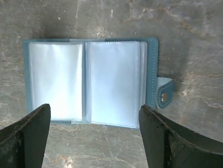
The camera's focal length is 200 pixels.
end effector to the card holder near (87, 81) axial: 7 centimetres.
